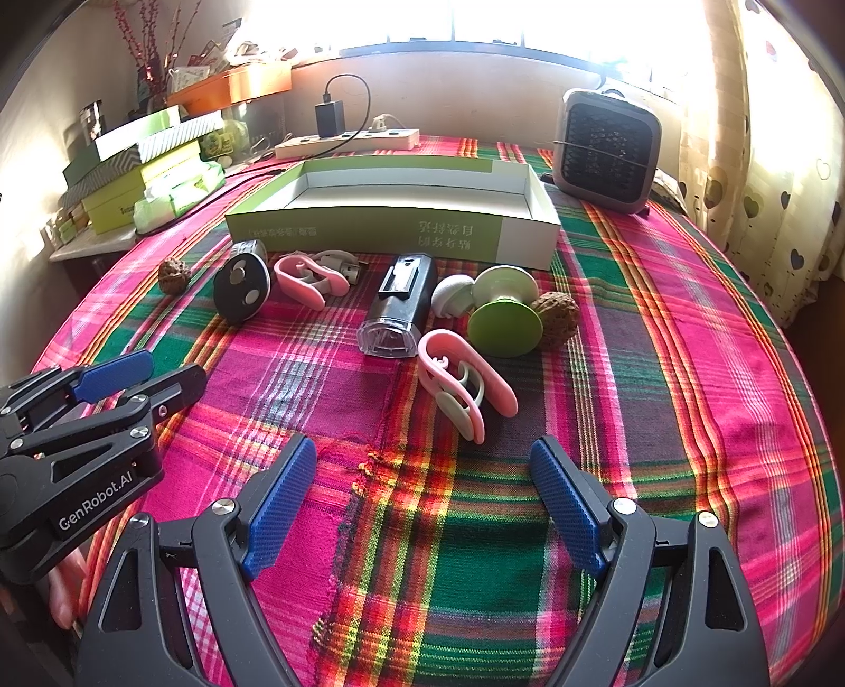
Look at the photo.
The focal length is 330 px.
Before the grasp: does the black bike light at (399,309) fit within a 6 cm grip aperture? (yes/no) yes
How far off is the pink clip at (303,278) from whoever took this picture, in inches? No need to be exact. 7
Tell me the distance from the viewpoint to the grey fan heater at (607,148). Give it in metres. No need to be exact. 0.25
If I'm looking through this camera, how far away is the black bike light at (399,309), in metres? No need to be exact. 0.15
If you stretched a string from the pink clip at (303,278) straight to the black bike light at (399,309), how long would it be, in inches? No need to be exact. 3
